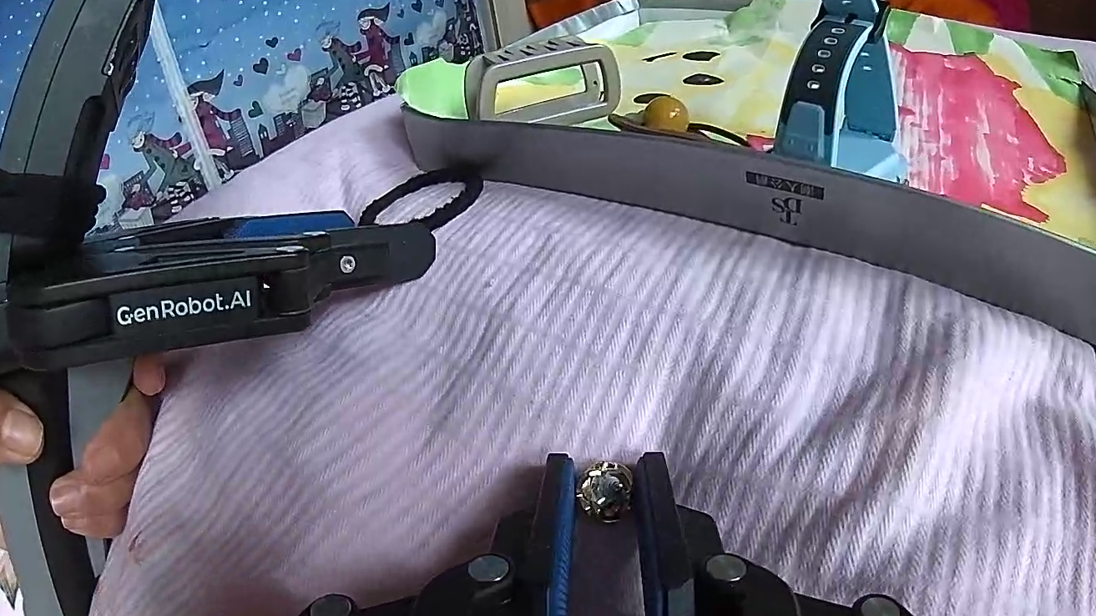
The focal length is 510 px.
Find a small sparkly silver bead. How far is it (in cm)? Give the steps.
Pixel: (603, 486)
Opposite edges: (600, 521), (607, 461)
Apparent span = √((607 − 600)² + (521 − 461)²) = 60 px
True span ≈ 1.3 cm
Depth = focal length × true span ÷ apparent span = 510 × 1.3 ÷ 60 = 11.1 cm
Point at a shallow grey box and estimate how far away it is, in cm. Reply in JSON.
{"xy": [957, 253], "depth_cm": 11.6}
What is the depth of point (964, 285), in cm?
12.1
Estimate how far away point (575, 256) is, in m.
0.157
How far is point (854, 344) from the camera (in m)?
0.117
